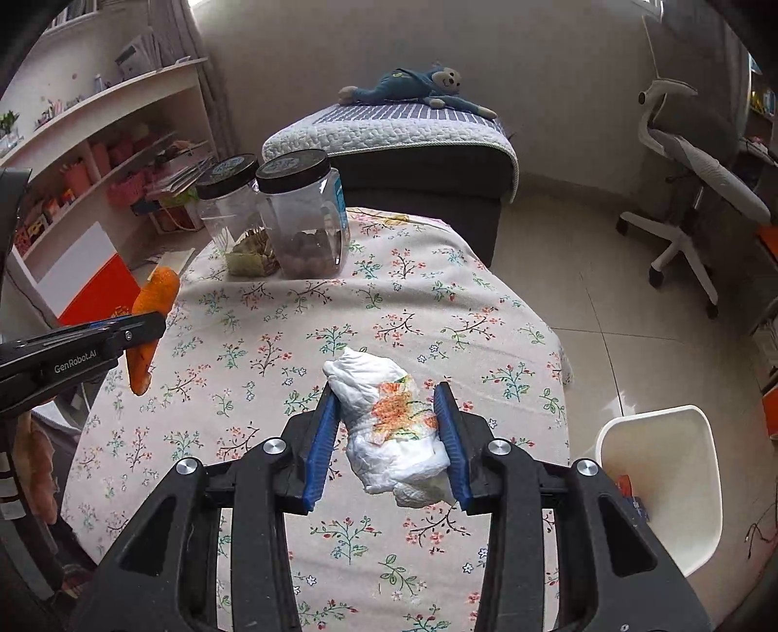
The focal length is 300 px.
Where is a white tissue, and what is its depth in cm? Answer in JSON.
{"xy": [398, 455], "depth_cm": 8.8}
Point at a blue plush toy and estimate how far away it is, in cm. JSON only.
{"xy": [436, 86], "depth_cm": 66.8}
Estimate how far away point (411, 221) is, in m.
0.466
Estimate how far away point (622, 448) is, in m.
0.277
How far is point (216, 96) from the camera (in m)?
0.882
